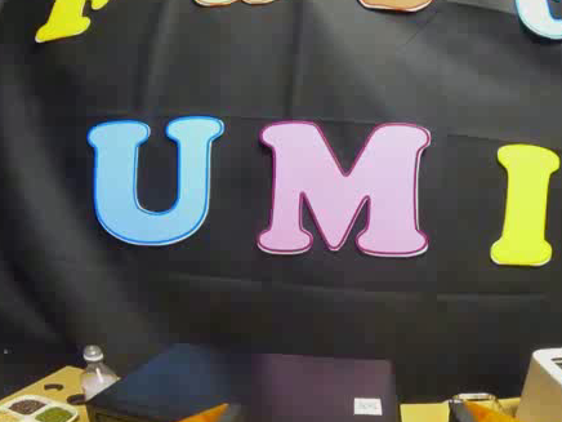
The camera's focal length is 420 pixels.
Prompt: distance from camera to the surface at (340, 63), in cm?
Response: The camera is 89.5 centimetres from the surface at (340, 63).

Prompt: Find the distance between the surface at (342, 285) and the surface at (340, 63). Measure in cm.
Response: Just about 56.1 centimetres.

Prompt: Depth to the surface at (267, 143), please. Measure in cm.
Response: Roughly 89.2 centimetres.

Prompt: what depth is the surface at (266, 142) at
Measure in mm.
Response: The camera is 893 millimetres from the surface at (266, 142).

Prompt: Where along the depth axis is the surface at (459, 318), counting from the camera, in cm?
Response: 82.8 centimetres from the camera.

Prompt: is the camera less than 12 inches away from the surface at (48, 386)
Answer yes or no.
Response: no

